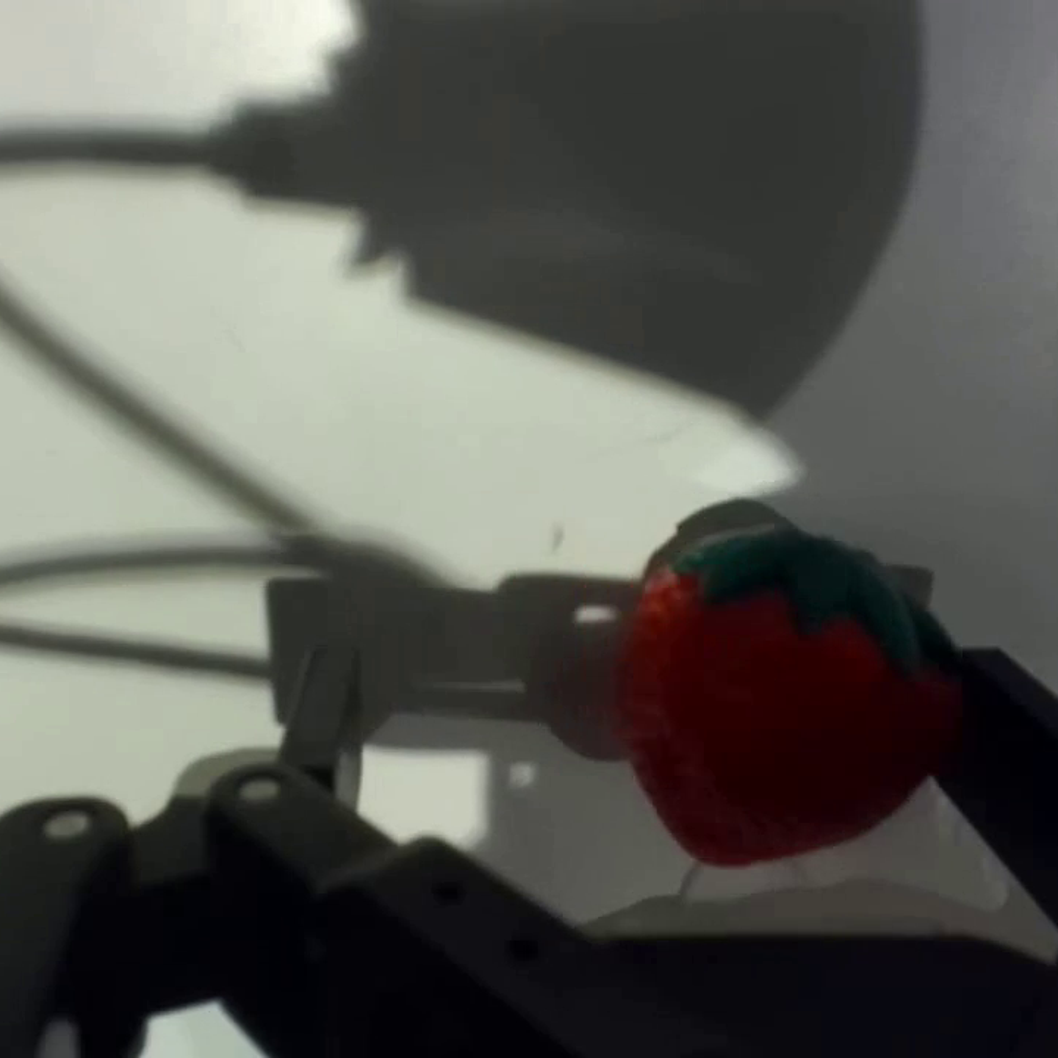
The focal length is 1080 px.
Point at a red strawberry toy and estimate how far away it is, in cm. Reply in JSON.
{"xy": [788, 717], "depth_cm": 14.0}
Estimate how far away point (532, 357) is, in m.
0.164
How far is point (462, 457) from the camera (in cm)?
17.1
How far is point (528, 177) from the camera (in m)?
0.154
